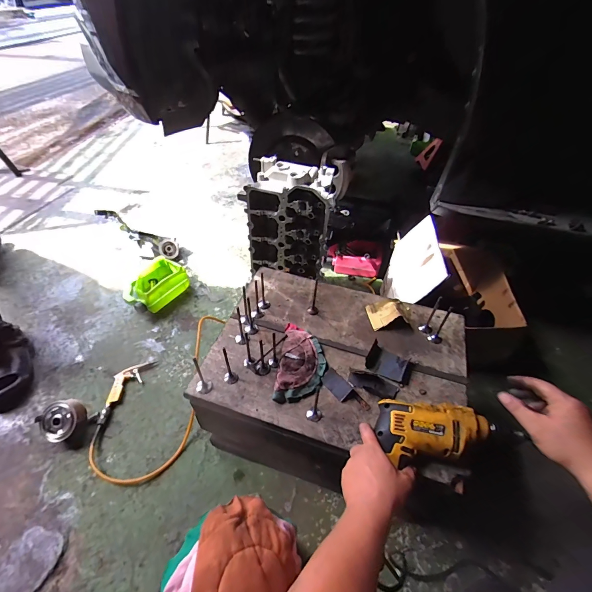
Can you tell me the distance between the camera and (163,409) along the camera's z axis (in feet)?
2.94

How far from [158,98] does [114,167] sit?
38.88 inches

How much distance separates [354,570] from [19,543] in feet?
2.53

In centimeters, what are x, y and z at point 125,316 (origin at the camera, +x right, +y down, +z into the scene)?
(-59.1, 7.0, 109.5)

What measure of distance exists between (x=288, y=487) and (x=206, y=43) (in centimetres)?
142.2

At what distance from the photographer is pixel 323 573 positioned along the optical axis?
321 mm

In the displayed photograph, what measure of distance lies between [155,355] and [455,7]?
128.1 centimetres

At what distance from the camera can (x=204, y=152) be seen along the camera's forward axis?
1944 mm

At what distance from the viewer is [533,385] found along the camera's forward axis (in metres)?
0.46

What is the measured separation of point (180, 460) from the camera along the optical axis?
806 millimetres

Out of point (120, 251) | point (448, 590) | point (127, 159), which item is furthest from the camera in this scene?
point (127, 159)

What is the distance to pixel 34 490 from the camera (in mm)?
745

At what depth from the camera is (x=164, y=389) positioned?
3.061 ft

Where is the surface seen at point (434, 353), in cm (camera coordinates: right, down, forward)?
(30.4, 12.7, 69.8)

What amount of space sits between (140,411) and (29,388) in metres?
0.32

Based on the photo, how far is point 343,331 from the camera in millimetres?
728

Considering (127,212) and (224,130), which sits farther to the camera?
(224,130)

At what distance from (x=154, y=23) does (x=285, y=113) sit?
435mm

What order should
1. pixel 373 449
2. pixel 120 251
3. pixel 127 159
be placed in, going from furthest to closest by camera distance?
pixel 127 159, pixel 120 251, pixel 373 449

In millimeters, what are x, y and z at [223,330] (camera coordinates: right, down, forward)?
(-164, 79, 719)

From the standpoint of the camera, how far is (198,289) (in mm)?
1203

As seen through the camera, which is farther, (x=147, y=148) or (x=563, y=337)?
(x=147, y=148)

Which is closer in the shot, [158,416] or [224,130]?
[158,416]
